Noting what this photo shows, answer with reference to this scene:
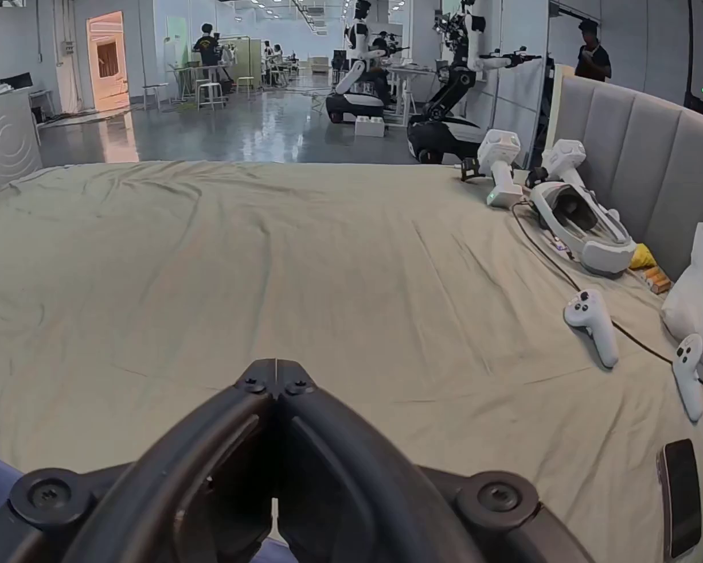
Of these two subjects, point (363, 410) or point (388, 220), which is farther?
point (388, 220)

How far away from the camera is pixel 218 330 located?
0.377m

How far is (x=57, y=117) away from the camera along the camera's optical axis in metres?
4.119

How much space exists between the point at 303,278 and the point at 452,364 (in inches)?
9.50

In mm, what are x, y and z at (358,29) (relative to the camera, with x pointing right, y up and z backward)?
(224, 2790, -2942)

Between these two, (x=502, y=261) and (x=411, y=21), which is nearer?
(x=502, y=261)

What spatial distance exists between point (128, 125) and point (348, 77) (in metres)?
3.341

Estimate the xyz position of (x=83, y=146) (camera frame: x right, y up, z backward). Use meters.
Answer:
(-3.338, 1.609, -2.857)

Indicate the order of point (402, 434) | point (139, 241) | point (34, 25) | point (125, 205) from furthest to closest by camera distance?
point (34, 25)
point (125, 205)
point (139, 241)
point (402, 434)

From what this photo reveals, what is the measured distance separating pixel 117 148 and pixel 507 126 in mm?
4156

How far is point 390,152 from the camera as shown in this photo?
2783mm

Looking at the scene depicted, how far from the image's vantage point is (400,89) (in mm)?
3891

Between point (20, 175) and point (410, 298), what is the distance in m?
2.877

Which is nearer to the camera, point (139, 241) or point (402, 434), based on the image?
point (402, 434)

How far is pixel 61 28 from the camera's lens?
3244 millimetres

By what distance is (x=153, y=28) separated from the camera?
414.9cm

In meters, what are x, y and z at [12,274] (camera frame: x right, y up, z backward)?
(-0.592, -0.022, -0.361)

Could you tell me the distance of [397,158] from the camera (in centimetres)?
266.0

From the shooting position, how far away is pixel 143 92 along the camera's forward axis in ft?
15.966

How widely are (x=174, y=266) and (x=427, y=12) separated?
231.98 inches

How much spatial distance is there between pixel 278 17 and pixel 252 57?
3.968 ft

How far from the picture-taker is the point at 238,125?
3.477m

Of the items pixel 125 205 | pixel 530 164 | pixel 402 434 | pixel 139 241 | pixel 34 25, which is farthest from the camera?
pixel 34 25
